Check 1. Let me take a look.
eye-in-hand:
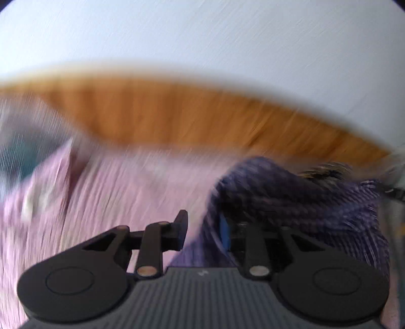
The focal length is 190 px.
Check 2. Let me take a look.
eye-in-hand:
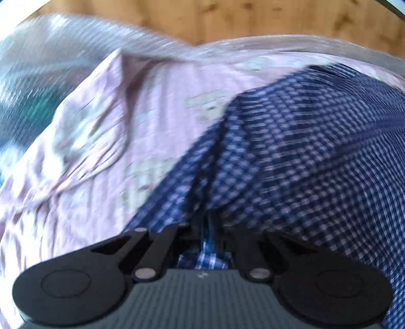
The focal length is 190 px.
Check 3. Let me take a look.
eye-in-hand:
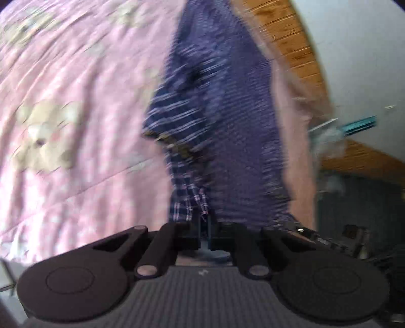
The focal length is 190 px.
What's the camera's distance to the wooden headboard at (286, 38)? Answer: 626 mm
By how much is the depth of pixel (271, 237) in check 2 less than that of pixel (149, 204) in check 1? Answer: 318 mm
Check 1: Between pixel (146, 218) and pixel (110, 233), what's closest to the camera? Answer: Pixel (110, 233)
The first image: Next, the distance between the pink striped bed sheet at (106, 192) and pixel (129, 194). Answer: 55 mm
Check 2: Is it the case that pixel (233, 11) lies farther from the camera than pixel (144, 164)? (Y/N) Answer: Y
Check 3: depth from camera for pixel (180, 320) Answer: 39 mm
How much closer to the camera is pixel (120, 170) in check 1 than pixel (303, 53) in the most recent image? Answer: 252 mm
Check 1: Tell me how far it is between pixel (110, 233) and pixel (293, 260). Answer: 88 mm
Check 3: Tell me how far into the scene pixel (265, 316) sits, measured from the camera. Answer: 39 mm
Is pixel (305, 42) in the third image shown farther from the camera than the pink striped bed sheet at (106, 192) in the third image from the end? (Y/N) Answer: Y
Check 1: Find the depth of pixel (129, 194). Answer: 402 mm
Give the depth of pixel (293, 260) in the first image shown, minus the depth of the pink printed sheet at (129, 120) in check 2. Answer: -196 mm
